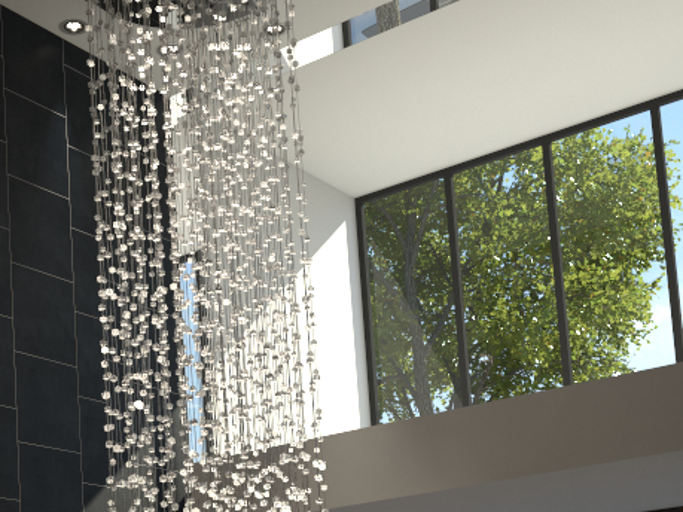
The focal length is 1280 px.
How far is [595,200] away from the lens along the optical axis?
10681 mm

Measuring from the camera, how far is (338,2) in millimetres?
8839

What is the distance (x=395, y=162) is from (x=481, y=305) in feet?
4.58

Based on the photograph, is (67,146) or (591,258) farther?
(591,258)

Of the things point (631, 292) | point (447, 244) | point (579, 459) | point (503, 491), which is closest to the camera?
point (579, 459)

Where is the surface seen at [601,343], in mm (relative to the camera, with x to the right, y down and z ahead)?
(2005, 695, 10331)

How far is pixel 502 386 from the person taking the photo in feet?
35.0

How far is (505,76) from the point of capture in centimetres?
1004

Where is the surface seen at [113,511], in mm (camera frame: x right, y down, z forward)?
(-1252, 1383, 6953)

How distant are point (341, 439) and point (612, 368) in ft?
8.67

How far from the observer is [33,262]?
801cm

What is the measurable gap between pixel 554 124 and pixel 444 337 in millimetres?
1849

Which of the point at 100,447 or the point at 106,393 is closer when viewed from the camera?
the point at 106,393

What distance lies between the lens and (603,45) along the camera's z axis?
9.76 metres

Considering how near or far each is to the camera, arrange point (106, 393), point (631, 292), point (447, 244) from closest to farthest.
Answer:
point (106, 393) → point (631, 292) → point (447, 244)

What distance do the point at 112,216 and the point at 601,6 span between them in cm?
349

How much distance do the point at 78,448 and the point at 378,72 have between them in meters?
3.60

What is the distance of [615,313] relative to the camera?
1034 centimetres

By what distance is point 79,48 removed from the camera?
898 centimetres

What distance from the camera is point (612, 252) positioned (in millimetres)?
10492

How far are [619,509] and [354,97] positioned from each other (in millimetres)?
3611

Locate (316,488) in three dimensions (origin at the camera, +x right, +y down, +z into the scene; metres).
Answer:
(-0.15, 1.54, 8.60)
